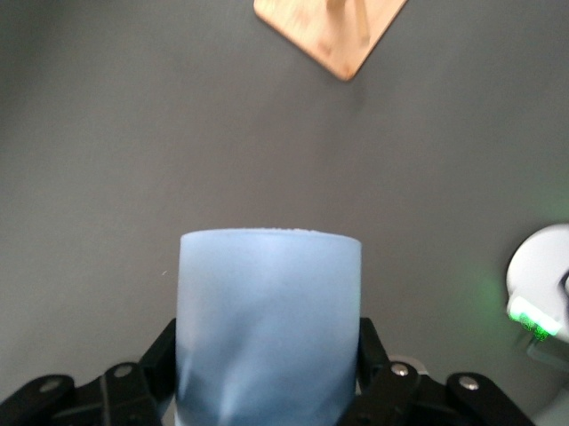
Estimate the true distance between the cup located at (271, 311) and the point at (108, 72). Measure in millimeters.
491 millimetres
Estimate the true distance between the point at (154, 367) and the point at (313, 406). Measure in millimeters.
56 millimetres
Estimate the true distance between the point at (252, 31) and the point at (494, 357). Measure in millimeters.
661 millimetres
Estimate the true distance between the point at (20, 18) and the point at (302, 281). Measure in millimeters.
568 millimetres
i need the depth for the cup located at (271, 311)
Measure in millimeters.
108 millimetres
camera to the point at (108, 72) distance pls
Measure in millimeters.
470 millimetres
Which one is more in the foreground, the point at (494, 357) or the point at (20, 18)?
the point at (20, 18)
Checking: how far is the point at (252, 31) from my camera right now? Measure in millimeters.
460 millimetres
